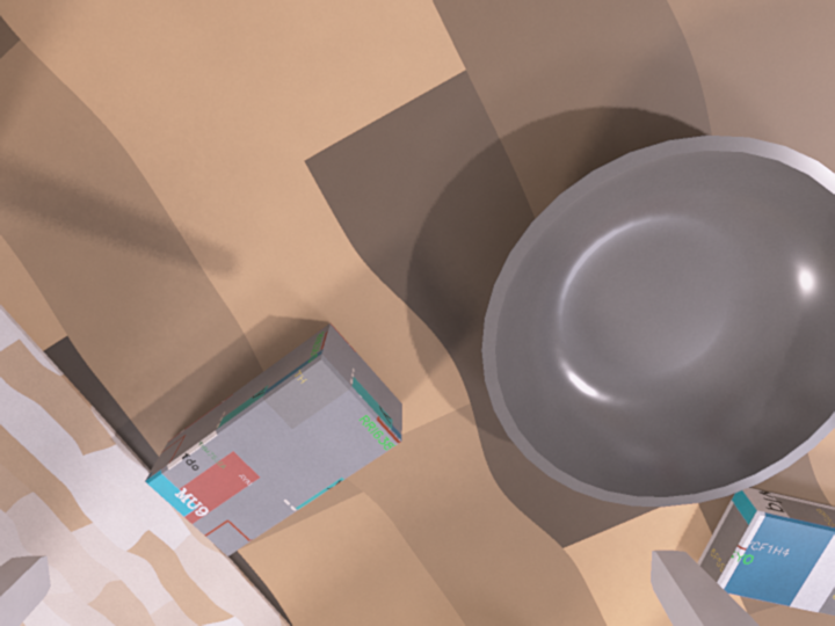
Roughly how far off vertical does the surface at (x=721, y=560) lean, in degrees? About 1 degree
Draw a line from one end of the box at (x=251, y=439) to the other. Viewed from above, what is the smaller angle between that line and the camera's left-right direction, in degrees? About 37 degrees
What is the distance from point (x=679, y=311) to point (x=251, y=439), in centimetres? About 11.2 centimeters
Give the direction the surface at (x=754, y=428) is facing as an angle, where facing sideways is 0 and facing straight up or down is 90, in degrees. About 38 degrees
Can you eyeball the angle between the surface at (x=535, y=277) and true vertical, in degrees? About 48 degrees
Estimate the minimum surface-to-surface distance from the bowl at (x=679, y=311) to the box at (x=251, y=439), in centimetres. About 2.5 centimeters
